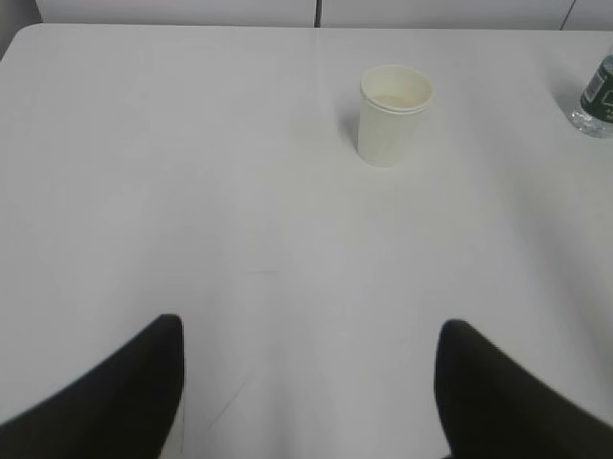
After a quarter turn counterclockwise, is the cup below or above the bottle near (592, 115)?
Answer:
below
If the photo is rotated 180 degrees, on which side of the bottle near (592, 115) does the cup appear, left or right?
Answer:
right
